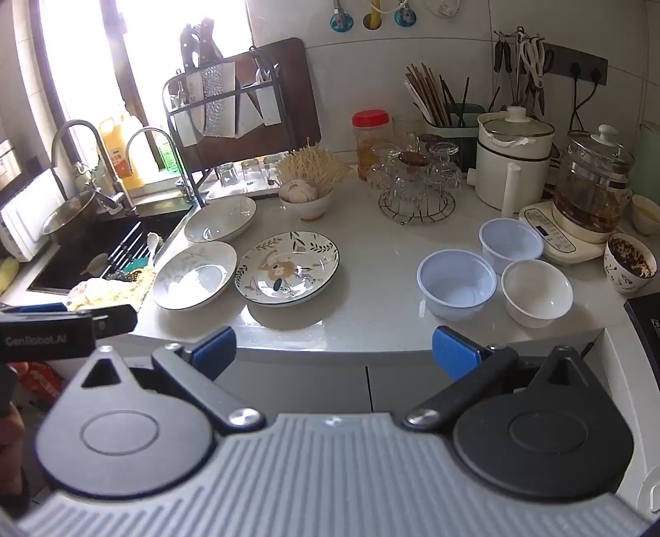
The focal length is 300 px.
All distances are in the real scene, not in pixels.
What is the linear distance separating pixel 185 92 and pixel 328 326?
623mm

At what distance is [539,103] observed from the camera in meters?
0.56

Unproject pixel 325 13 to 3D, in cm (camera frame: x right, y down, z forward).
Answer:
(-2.0, -59.5, 58.5)

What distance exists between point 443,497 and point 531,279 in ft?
1.57

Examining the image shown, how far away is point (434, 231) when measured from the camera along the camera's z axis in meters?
0.57

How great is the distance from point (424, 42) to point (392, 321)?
66.5 cm

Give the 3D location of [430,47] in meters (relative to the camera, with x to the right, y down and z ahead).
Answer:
(0.243, -0.516, 0.611)

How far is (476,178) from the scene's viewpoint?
0.63 meters

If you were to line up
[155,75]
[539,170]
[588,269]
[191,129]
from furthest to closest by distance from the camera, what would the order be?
1. [155,75]
2. [191,129]
3. [539,170]
4. [588,269]

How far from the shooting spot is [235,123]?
25.84 inches

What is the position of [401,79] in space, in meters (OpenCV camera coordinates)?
(0.174, -0.445, 0.679)

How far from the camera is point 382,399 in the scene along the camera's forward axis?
544 mm

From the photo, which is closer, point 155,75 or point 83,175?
point 155,75

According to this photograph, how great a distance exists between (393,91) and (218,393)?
80.4 centimetres

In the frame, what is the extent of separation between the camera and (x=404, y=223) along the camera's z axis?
23.77 inches

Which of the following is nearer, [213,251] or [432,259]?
[432,259]

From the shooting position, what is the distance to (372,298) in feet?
1.54

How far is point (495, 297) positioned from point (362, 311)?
8.33 inches

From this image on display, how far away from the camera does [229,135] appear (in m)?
0.67

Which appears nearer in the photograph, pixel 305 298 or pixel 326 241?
pixel 305 298

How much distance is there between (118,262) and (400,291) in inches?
31.99

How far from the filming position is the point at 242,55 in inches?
22.24

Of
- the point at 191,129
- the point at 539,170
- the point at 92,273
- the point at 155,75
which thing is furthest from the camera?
the point at 92,273
